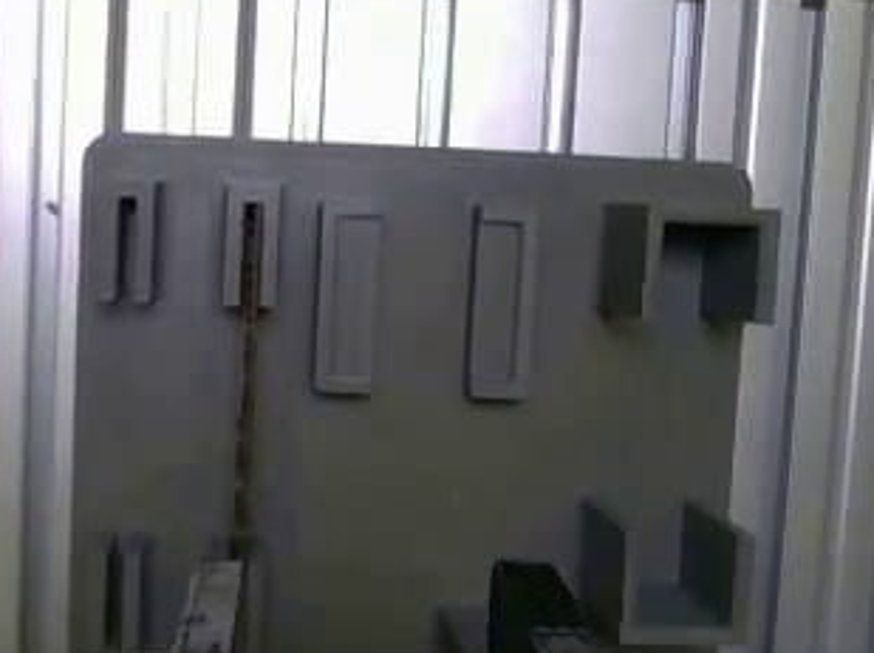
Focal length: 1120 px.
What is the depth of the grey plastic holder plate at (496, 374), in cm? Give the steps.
True span ≈ 20.3 cm
Edges: (74, 472), (721, 502)
Span in the image = √((721 − 74)² + (502 − 472)²) = 648 px
Distance from the camera = focal length × true span ÷ span in the image = 1120 × 20.3 ÷ 648 = 35.1 cm
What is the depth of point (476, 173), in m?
0.34
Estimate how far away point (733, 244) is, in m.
0.33
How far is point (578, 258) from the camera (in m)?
0.34
